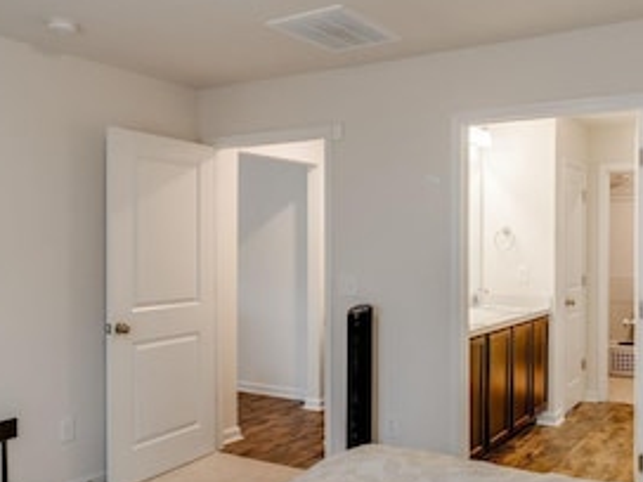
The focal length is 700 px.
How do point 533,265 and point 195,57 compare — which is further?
point 533,265

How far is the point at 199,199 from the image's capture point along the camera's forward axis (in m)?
4.60

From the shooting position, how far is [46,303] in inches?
152

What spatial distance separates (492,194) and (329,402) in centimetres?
252

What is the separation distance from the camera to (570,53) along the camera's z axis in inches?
137

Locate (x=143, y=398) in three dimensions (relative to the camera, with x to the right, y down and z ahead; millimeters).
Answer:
(-1048, 933, 4136)

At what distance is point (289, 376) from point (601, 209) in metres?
3.26

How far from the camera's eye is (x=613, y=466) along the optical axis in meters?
4.24

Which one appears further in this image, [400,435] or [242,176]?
[242,176]

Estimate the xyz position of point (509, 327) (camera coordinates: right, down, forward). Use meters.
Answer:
(1.28, 0.59, 4.69)

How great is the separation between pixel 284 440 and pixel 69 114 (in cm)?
263

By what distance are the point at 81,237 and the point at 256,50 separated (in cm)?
146

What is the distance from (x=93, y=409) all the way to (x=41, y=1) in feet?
7.46

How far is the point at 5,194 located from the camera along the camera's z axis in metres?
3.67

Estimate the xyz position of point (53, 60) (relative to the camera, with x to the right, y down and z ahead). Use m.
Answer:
(-1.46, -0.98, 3.91)

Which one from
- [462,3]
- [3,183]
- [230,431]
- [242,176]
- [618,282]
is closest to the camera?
[462,3]

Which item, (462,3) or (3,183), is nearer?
(462,3)

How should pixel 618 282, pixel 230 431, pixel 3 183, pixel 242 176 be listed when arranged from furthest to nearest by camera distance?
pixel 618 282 > pixel 242 176 > pixel 230 431 > pixel 3 183

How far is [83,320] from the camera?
160 inches

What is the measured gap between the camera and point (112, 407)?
393 centimetres

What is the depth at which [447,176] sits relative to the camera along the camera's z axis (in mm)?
3859

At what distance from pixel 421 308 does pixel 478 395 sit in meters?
0.75

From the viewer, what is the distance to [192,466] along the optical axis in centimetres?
439
